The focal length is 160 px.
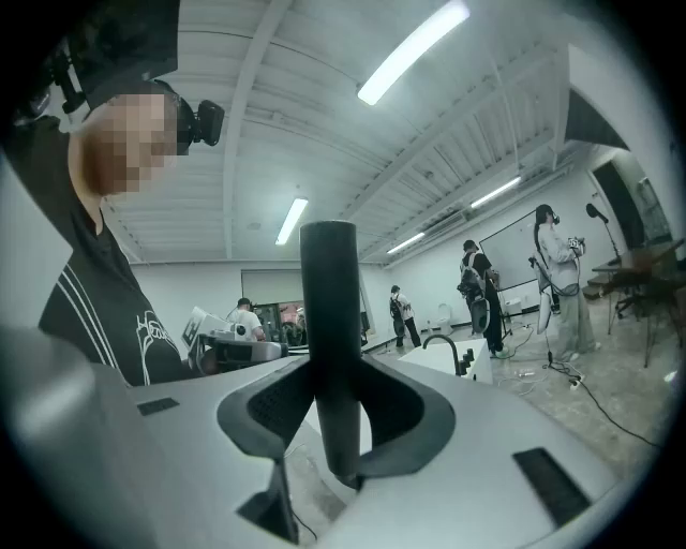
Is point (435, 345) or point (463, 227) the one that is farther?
point (463, 227)

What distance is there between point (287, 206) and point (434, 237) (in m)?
3.624

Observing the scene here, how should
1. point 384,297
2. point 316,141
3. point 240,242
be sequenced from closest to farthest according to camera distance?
point 316,141 → point 240,242 → point 384,297

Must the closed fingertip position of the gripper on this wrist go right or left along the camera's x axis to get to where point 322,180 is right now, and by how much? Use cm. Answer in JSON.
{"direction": "left", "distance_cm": 24.5}

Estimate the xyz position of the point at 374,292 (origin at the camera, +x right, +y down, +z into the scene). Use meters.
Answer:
(1.004, 0.468, 4.838)

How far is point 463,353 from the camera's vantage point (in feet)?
3.484

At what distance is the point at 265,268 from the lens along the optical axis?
3421mm

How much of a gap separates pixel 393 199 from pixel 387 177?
77.3 cm

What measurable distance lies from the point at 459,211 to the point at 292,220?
3.463m

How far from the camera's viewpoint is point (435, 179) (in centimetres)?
221.0

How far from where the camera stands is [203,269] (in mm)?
2632

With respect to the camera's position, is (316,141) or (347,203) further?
(347,203)

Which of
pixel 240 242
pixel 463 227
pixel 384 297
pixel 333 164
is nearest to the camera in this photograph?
pixel 333 164

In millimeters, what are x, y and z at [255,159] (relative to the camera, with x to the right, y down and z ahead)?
(-902, -1237, 1363)

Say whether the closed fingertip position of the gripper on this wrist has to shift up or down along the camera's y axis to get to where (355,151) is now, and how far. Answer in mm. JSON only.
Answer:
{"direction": "up", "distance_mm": 1490}

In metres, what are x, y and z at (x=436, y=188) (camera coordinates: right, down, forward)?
(1.698, -1.583, 2.433)

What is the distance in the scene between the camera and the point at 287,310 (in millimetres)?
3526

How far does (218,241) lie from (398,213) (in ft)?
11.366

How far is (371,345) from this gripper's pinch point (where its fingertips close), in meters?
4.552

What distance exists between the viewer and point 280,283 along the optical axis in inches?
140.84

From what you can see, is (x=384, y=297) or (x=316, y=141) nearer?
(x=316, y=141)

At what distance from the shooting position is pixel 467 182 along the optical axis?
7.433ft

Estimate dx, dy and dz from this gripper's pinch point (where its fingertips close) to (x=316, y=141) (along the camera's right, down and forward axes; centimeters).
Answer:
(-24.7, -144.8, 125.8)

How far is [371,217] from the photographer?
300.5 cm

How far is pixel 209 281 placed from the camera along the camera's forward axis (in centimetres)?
266.4

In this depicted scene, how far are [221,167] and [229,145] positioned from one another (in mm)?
414

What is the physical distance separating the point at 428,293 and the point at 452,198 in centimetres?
274.0
